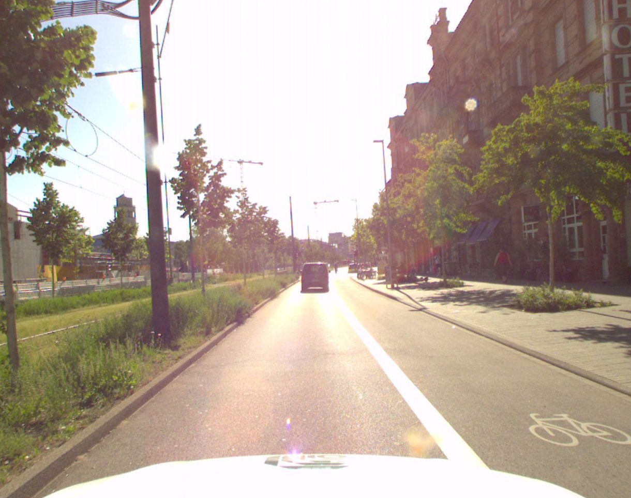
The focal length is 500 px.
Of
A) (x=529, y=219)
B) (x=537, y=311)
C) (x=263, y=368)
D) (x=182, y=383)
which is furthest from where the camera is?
(x=529, y=219)

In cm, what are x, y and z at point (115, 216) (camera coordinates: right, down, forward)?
(-1426, -226, 3512)

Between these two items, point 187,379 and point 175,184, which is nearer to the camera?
point 187,379

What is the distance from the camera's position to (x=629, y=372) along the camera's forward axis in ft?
21.4

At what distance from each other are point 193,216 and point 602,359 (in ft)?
39.3

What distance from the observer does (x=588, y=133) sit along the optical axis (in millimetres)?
13775

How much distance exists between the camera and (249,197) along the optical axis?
2583 centimetres

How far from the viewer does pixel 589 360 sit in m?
7.29

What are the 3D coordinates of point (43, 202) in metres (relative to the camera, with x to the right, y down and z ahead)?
(-13.93, -2.32, 25.15)

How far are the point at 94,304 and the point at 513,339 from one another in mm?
22495

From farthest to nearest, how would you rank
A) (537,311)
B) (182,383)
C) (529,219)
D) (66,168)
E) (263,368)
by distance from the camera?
(529,219) → (537,311) → (263,368) → (182,383) → (66,168)

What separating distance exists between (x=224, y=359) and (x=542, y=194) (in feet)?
35.1

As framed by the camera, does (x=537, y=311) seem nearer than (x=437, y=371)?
No

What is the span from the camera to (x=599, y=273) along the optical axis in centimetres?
2048

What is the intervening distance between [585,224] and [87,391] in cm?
2055

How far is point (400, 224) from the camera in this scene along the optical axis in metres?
34.5

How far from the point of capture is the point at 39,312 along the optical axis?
67.8ft

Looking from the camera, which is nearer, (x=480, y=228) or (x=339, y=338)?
(x=339, y=338)

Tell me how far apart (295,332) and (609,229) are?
13.9 meters

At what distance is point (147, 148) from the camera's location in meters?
10.4

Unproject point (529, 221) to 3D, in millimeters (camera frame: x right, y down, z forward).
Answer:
(10108, -1276, 24252)

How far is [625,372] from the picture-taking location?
6507mm

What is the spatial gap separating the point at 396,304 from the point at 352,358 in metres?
10.9
